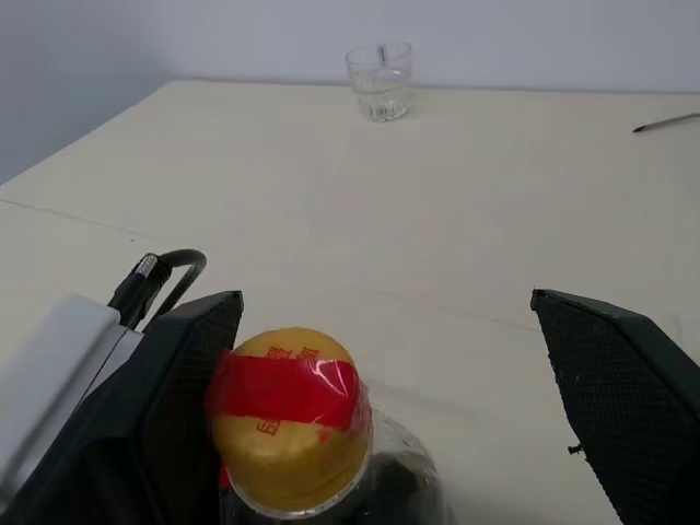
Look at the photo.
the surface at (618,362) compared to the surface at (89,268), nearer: surface at (618,362)
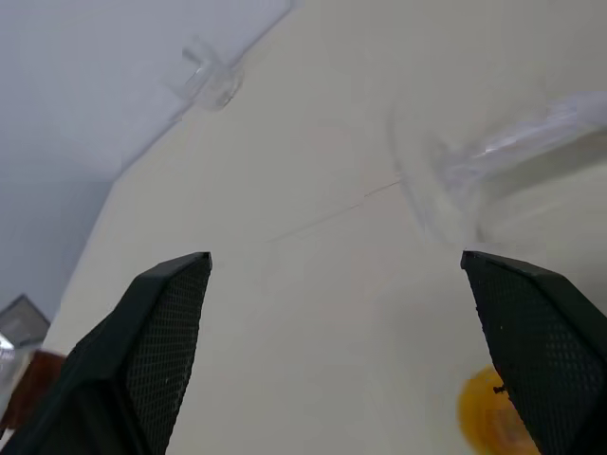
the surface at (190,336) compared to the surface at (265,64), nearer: surface at (190,336)
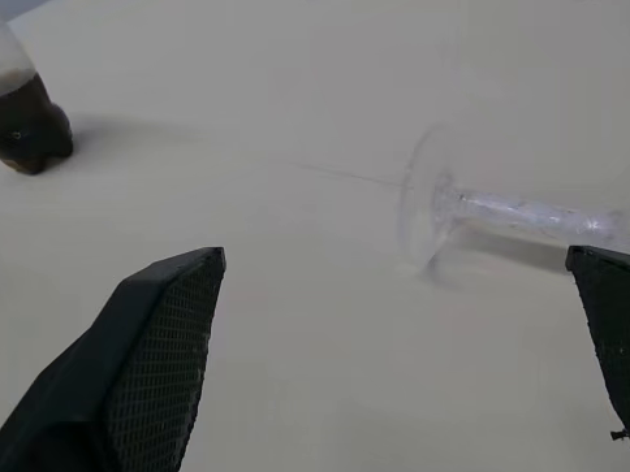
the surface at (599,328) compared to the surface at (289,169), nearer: surface at (599,328)
